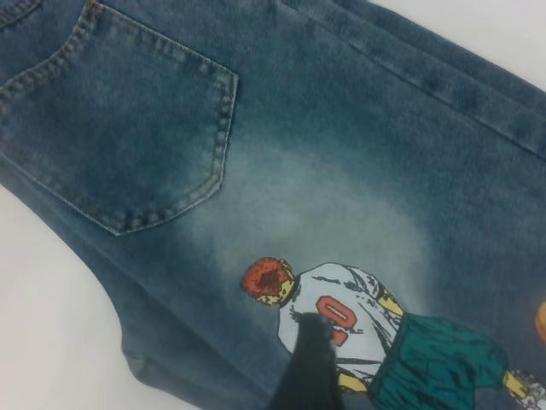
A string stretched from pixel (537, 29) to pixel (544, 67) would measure 2.3 centimeters.
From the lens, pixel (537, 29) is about 28.5 centimeters away.
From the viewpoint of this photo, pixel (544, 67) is 28.0 centimeters away.
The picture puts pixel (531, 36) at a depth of 28.5 centimeters.
